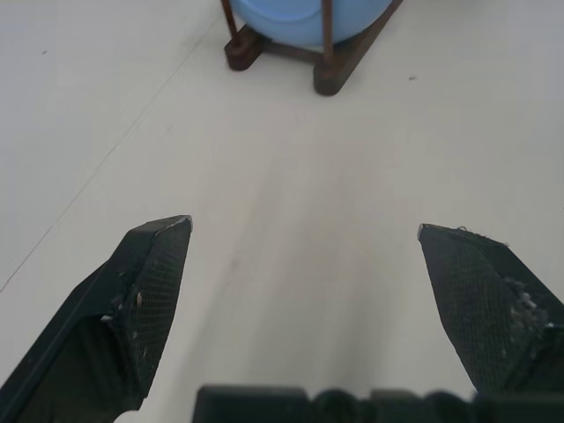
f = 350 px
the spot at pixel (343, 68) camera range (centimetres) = 28
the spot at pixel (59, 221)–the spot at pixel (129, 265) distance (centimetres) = 25
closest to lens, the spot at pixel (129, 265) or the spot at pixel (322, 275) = spot at pixel (129, 265)
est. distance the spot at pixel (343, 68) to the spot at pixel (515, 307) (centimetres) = 25
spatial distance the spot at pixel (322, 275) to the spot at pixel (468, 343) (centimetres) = 14
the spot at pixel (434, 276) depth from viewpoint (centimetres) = 9
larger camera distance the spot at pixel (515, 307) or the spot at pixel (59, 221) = spot at pixel (59, 221)
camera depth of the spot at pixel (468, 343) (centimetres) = 8
